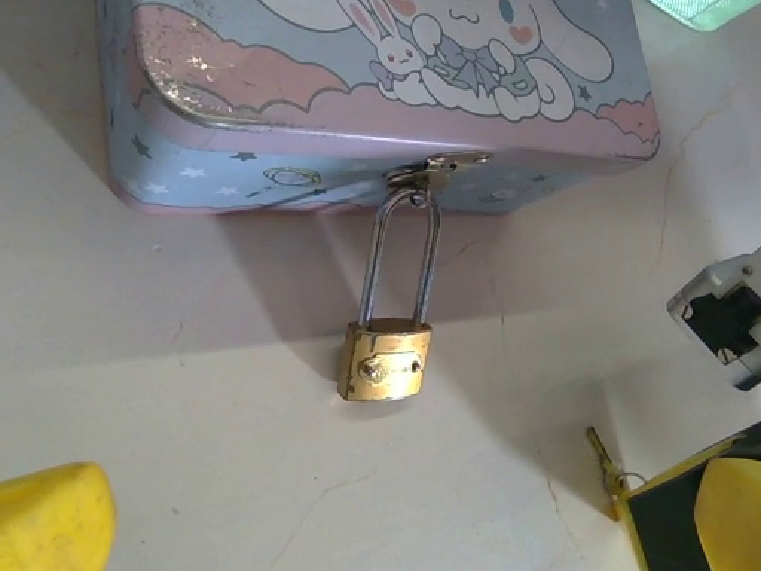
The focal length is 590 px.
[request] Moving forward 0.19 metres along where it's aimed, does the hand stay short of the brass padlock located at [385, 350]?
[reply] no
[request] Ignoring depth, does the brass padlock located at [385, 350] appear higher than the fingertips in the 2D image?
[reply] yes
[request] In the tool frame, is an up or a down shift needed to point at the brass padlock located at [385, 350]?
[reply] down
